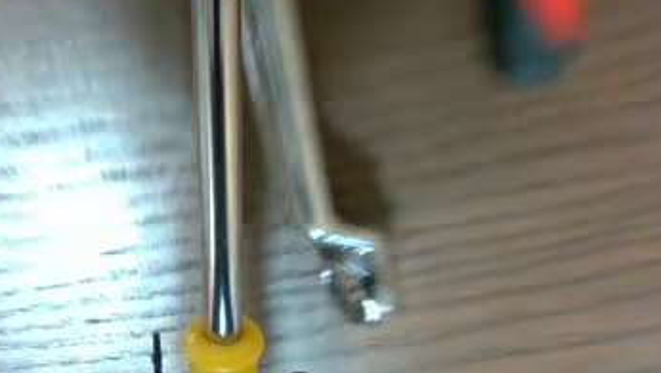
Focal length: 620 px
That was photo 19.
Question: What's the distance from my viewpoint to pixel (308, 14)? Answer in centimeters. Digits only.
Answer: 10.3

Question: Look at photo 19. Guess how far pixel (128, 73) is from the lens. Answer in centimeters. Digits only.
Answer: 10.3

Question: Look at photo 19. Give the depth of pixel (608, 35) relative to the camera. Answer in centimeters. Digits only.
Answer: 11.4

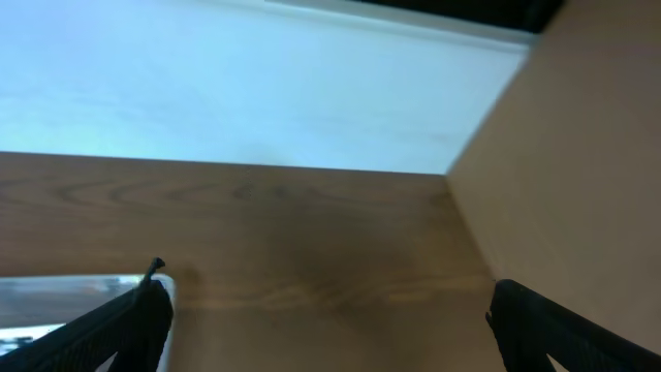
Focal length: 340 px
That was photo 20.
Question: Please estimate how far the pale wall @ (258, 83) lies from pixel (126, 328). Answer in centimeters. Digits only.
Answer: 62.2

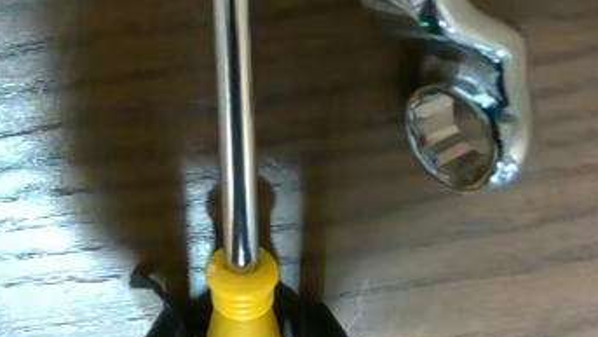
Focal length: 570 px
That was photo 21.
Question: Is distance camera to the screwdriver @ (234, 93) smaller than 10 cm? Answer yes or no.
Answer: yes

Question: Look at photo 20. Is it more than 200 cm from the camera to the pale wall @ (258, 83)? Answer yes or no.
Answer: no

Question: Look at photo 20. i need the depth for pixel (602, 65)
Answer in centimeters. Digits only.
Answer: 54.0

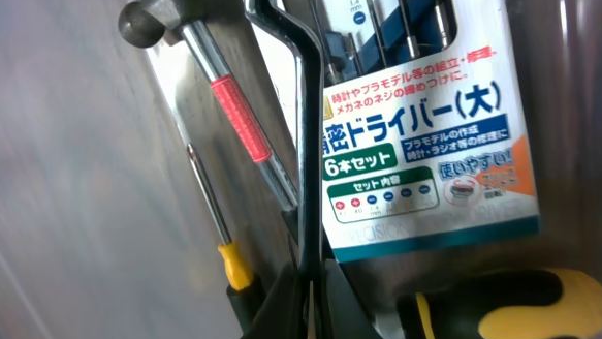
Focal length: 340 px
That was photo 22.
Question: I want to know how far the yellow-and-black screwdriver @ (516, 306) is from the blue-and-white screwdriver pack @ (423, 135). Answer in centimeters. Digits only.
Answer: 7.7

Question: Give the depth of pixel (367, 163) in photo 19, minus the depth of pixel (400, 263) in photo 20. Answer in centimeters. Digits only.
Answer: -58.1

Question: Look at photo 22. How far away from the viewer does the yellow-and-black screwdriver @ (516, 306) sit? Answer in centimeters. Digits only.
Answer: 12.6

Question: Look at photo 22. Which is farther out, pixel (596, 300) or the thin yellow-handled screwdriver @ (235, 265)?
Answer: thin yellow-handled screwdriver @ (235, 265)

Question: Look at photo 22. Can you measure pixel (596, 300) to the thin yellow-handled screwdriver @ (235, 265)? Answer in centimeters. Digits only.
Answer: 15.3

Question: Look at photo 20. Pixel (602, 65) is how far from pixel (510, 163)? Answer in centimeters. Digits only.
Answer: 23.3

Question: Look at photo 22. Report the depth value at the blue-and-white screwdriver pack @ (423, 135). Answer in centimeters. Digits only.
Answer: 11.4

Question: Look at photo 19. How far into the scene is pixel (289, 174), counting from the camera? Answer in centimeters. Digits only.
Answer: 11.2

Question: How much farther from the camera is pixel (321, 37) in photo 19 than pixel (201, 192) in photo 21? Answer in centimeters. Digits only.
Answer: 2.2

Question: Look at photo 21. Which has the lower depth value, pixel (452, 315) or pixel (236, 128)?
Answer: pixel (236, 128)

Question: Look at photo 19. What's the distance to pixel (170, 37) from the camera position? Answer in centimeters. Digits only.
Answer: 10.1

